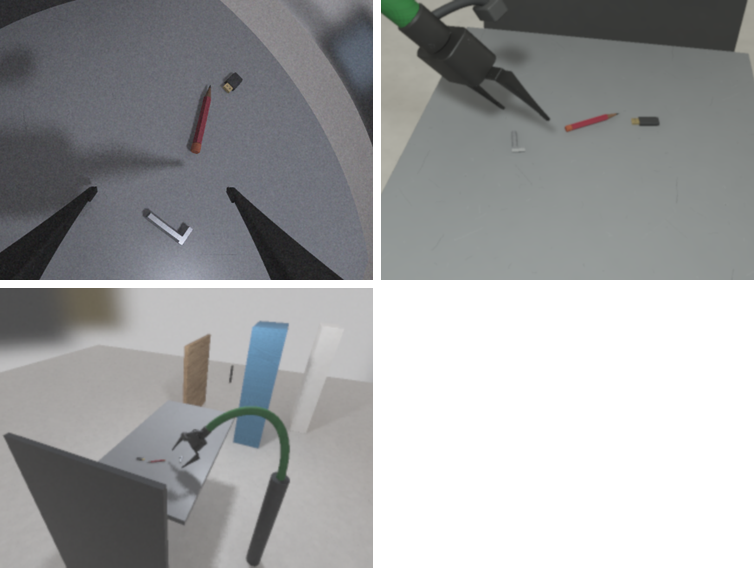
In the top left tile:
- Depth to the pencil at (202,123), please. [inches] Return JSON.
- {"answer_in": 8.7}
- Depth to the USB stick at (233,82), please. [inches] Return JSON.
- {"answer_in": 10.8}
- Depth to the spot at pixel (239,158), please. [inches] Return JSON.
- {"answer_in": 9.5}
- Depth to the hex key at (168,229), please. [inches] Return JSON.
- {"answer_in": 6.7}
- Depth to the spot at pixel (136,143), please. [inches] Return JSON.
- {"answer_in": 7.6}
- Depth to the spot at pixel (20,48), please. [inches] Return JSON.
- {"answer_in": 6.4}
